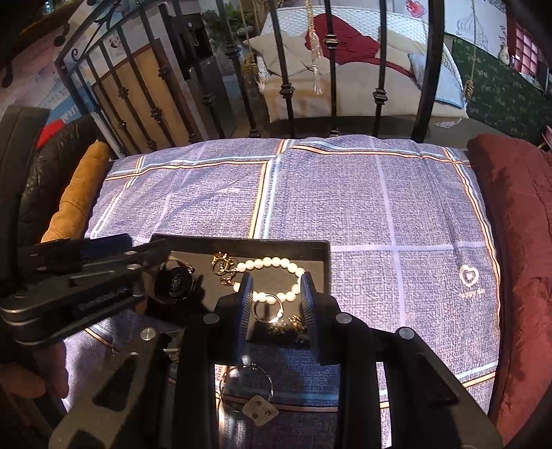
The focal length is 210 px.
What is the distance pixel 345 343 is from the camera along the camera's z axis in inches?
2.56

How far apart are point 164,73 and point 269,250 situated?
0.586 meters

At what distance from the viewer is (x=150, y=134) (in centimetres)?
66.8

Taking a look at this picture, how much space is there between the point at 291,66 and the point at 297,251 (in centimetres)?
117.0

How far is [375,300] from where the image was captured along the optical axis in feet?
0.590

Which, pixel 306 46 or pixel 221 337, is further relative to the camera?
pixel 306 46

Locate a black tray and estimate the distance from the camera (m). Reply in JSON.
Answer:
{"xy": [321, 247], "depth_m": 0.191}

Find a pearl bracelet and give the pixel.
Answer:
[273, 264]

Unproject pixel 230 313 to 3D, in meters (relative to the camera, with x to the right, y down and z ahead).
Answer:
(-0.020, 0.040, 0.086)

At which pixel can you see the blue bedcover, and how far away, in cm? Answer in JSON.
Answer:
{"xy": [380, 214], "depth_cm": 23.3}

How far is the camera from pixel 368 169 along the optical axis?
271 millimetres

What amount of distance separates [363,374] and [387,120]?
1205 millimetres

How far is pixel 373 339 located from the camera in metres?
0.069

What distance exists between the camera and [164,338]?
67 millimetres

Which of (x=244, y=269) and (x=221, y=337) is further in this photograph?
(x=244, y=269)

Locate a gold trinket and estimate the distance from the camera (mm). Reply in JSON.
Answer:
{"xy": [223, 264], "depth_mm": 231}

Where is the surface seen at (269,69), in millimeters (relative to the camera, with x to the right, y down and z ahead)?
(-30, -817, 915)

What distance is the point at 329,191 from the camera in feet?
0.865

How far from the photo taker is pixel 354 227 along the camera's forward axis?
23.0 centimetres

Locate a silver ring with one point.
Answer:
(267, 311)

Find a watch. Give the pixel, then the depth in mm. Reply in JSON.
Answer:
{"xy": [174, 282], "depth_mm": 218}

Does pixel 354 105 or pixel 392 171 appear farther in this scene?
pixel 354 105

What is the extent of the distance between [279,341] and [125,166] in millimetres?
478
